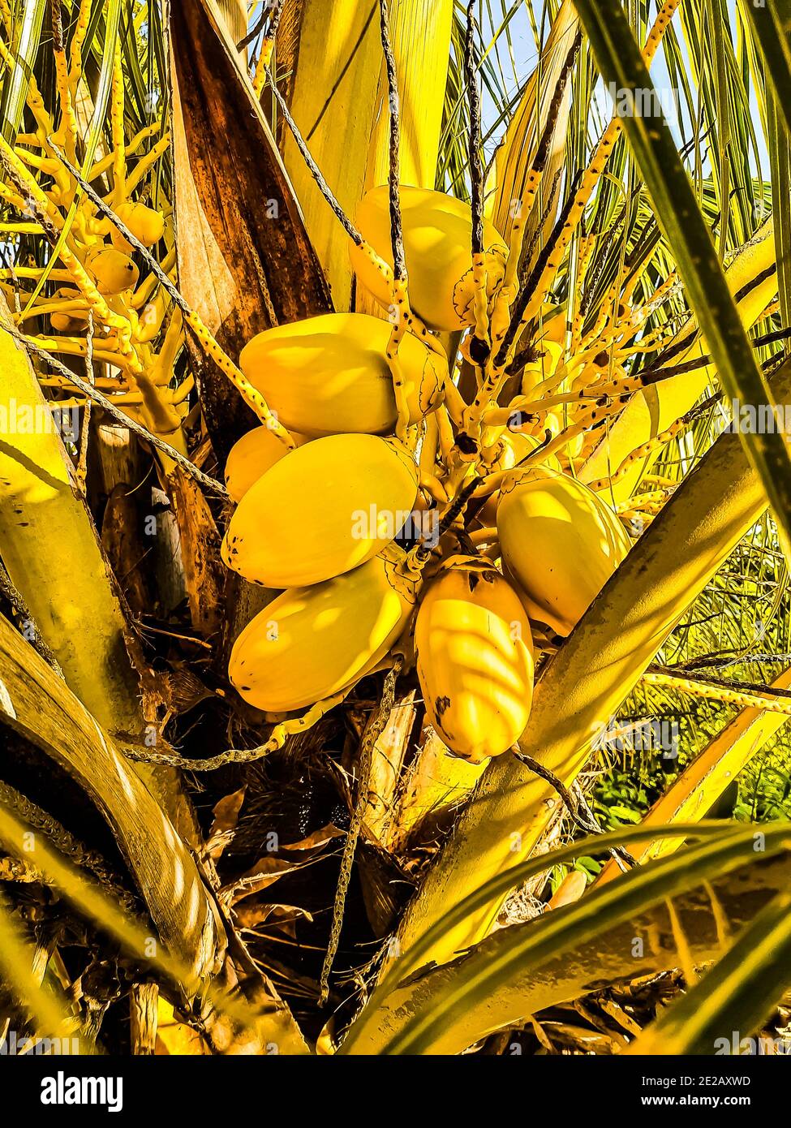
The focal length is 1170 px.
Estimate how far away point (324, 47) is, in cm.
148.5
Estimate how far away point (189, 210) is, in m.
1.317
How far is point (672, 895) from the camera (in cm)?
90.0
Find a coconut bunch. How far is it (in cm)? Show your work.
Position in the image: (412, 492)
Edge pixels: (416, 190), (444, 740)
Apparent size = sqrt((444 - 416)^2 + (740 - 190)^2) = 551 px
True size: about 56.0 cm
Depth = focal length * true size / apparent size = 1170 * 56.0 / 551 = 118.9 cm
